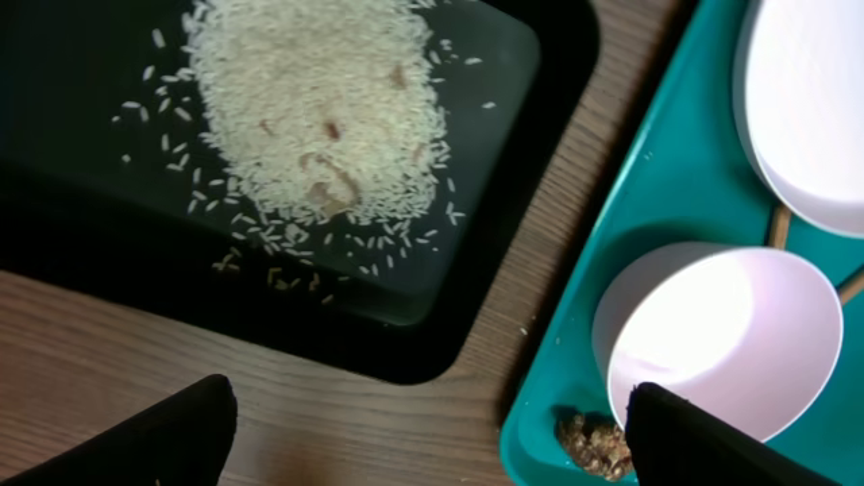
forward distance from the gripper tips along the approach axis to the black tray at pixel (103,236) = 11.8 cm
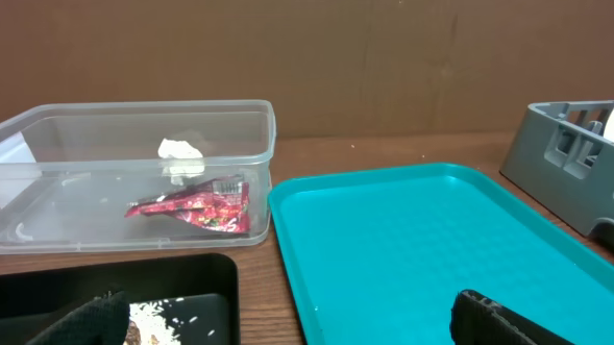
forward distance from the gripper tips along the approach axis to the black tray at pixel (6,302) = 13.2 cm
